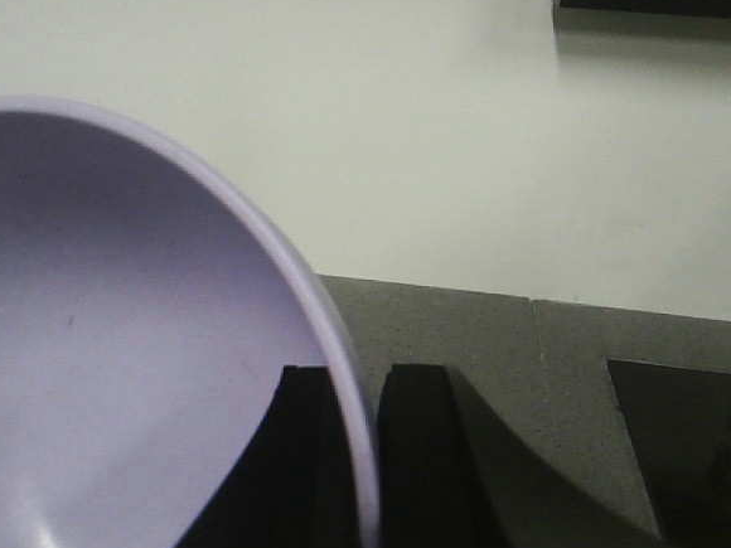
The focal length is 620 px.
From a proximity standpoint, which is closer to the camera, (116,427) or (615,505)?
(116,427)

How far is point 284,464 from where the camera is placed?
0.087 metres

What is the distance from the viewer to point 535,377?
57.0 centimetres

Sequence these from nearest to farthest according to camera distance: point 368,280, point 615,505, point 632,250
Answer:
point 615,505 < point 632,250 < point 368,280

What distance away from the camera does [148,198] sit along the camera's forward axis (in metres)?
0.133

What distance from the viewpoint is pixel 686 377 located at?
56.9cm

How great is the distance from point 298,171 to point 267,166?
3.3 cm

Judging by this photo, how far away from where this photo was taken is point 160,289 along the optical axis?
0.151 meters

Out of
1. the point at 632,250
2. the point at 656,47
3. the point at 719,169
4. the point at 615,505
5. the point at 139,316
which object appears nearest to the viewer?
the point at 139,316

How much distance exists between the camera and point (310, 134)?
2.092 ft

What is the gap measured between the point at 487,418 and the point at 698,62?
575mm

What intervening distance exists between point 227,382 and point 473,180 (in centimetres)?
52.0

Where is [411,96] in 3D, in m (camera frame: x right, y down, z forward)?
(0.045, -0.174, 0.604)

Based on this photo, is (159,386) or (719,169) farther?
(719,169)

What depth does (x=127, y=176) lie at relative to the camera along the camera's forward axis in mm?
129

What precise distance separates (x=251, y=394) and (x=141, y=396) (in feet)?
0.105

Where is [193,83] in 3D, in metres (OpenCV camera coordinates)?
(-0.175, -0.194, 0.632)

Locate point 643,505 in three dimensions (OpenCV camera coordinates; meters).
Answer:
(0.196, 0.163, 0.451)

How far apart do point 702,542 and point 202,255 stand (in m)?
0.421

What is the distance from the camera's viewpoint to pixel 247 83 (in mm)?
623

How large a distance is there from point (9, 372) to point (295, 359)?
7.8 cm

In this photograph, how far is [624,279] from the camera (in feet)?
2.167

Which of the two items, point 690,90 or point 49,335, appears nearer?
point 49,335
